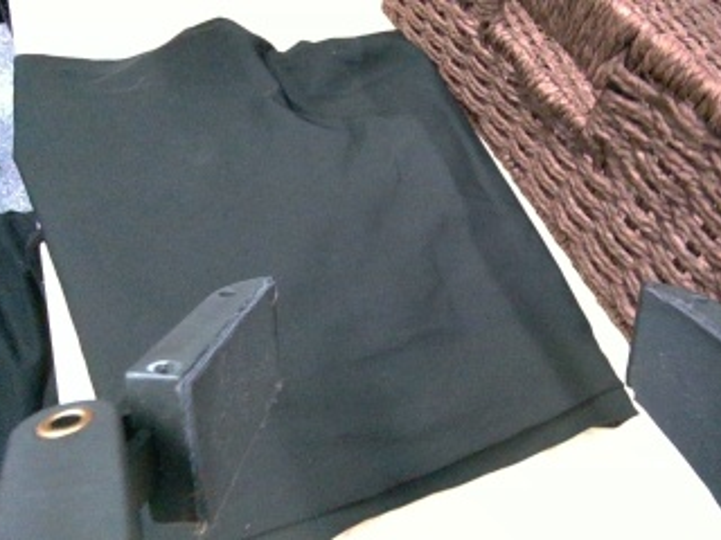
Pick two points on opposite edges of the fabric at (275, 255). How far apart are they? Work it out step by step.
Actual size ~ 20.7 cm
Endpoints: (79, 333), (497, 169)
Size in the image = sqrt((497 - 79)**2 + (333 - 169)**2) = 449 px
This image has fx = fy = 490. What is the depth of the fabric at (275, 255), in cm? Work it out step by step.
Distance = focal length * actual size / size in the image = 490 * 20.7 / 449 = 22.6 cm
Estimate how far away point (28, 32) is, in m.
0.34
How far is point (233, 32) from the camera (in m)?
0.29
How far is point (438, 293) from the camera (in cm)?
21.3
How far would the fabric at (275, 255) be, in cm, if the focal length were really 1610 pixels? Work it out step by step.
Distance = focal length * actual size / size in the image = 1610 * 20.7 / 449 = 74.2 cm
